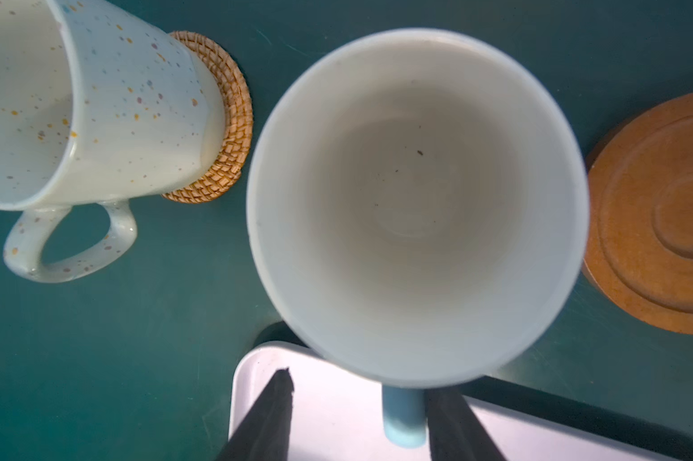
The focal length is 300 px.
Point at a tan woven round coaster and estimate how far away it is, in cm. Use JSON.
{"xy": [222, 174], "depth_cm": 20.1}
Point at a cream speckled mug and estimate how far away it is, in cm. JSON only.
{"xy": [103, 131], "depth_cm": 11.3}
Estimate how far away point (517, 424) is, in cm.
18.3
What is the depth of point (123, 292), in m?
0.24
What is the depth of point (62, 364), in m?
0.27
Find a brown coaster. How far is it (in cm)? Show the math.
Position in the image: (682, 252)
Edges: (681, 97), (681, 332)
Span in the image = 332 - 97 = 235 px
Physical span ~ 10.7 cm
Depth = focal length * physical span / span in the image = 300 * 10.7 / 235 = 13.7 cm
